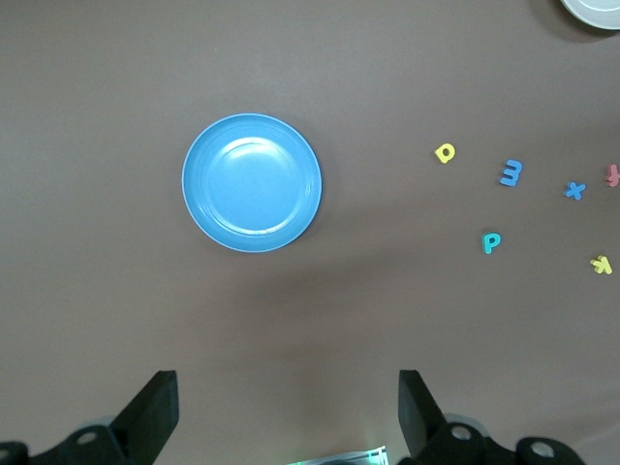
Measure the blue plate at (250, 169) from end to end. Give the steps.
Actual size ≈ 19.7 cm
Edge pixels: (182, 183), (321, 183)
Size in pixels = 321 − 182 = 139 px
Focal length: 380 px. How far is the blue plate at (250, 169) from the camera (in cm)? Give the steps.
Distance = focal length × actual size / size in pixels = 380 × 19.7 / 139 = 53.9 cm
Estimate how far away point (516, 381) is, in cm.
64.4
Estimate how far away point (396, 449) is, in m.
0.673
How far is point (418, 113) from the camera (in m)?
0.538
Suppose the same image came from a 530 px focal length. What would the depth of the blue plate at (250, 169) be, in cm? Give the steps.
Distance = focal length × actual size / size in pixels = 530 × 19.7 / 139 = 75.1 cm
